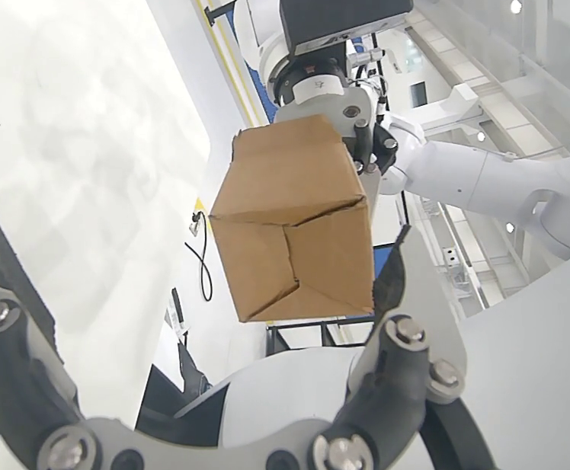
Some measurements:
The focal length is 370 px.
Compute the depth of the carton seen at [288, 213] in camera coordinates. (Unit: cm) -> 19.8 centimeters
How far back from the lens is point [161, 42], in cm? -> 58.0 centimeters
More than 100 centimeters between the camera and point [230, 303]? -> Yep
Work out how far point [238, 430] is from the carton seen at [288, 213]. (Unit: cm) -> 42.0 centimeters
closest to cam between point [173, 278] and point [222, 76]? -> Point [173, 278]
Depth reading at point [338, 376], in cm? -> 48.4 centimeters
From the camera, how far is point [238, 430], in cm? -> 50.5 centimeters
